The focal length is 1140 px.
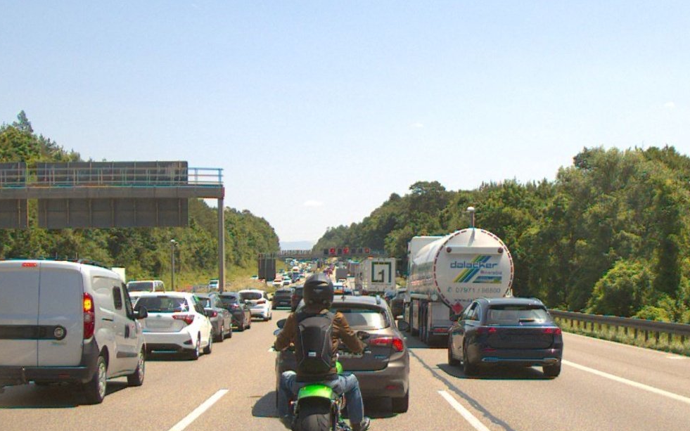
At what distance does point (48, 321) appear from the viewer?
15.0 metres

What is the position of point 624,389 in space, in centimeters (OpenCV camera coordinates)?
(469, 277, 1880)

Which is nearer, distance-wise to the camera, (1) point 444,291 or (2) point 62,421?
(2) point 62,421

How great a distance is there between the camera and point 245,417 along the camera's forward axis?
1398 cm

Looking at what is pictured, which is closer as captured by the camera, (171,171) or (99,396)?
(99,396)

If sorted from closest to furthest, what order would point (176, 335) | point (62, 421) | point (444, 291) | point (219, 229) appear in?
point (62, 421)
point (176, 335)
point (444, 291)
point (219, 229)

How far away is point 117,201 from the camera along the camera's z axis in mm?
73181

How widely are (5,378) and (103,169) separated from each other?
5895cm

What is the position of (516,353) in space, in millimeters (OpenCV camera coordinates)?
(3188, 2446, 20966)

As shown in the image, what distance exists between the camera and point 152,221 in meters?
73.2

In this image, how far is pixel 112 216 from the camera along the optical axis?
7302 cm

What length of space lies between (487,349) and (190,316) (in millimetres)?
7684

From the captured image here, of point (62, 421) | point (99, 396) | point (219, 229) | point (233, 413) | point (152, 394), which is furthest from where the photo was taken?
point (219, 229)

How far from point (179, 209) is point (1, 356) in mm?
58467

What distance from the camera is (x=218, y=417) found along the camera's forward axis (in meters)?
14.1

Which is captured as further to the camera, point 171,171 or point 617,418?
point 171,171

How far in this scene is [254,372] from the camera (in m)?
21.8

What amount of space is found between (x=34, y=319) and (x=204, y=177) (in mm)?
58079

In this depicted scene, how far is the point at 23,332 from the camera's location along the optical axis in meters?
15.0

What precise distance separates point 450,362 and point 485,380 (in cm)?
561

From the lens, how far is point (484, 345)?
69.6 ft

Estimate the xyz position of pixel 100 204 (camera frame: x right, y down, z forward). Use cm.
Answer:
(-1559, -65, 7316)

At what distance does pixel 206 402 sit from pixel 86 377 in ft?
5.59
